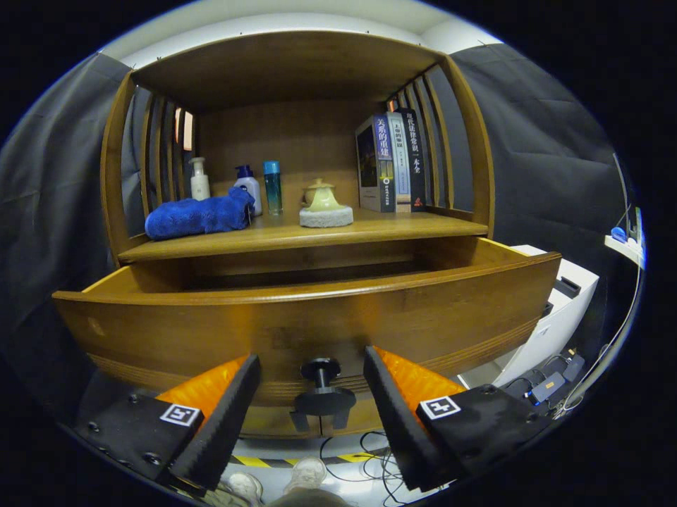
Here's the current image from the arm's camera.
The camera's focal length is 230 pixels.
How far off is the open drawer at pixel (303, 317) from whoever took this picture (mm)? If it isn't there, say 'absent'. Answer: 130
